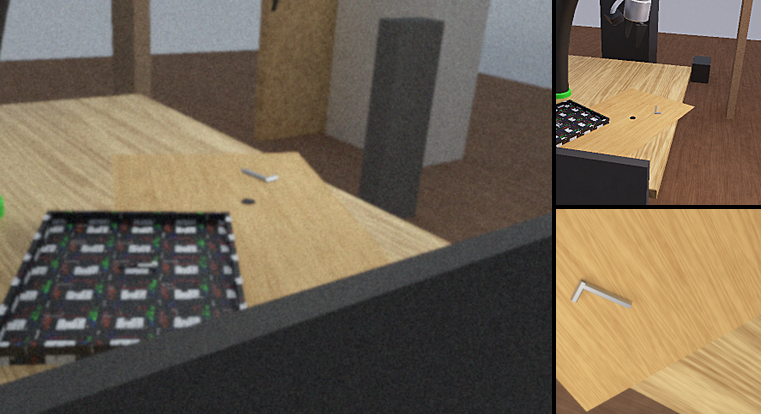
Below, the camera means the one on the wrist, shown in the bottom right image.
Seen from the camera, the hex key at pixel x=599, y=292 lies at a depth of 364 mm.
Seen from the camera, the spot at x=702, y=215 lies at a depth of 354 mm.
Seen from the camera, the spot at x=648, y=221 lies at a depth of 346 mm.
Seen from the camera, the spot at x=592, y=400 lies at a depth of 435 mm.
Seen from the camera, the spot at x=646, y=290 lies at a depth of 381 mm.
Seen from the camera, the spot at x=631, y=214 lies at a depth of 340 mm.
